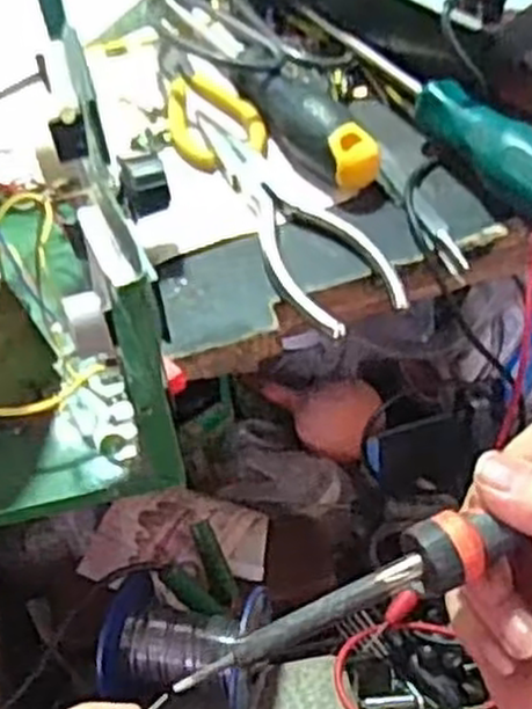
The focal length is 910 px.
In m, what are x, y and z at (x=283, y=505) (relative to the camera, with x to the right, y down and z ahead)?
(0.009, 0.083, 0.489)

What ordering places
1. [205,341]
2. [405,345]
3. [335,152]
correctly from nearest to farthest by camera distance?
[205,341] → [335,152] → [405,345]

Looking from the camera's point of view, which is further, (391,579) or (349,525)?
(349,525)

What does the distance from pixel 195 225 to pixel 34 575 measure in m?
0.20

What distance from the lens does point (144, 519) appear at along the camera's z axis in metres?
0.46

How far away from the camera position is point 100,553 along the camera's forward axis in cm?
45.7

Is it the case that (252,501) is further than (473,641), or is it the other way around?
(252,501)

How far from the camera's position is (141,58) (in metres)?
0.50

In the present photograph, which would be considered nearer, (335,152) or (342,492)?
(335,152)

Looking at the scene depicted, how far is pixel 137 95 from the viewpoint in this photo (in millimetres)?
481

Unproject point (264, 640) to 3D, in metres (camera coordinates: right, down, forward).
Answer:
(0.000, 0.095, 0.293)

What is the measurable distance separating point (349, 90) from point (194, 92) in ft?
0.25

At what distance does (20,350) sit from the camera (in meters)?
0.33

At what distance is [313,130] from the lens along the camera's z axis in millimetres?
423

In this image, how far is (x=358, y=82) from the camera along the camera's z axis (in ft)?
1.58

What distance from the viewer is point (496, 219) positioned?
41.7cm

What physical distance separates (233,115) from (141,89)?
5.6 cm

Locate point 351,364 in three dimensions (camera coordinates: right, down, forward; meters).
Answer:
(0.052, 0.007, 0.555)

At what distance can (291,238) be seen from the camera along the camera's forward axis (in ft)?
1.34

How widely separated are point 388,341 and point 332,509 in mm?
114

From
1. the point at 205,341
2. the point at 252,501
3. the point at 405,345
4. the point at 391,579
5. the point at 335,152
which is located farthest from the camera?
the point at 405,345

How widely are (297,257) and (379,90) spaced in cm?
12.3

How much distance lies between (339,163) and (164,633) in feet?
0.73
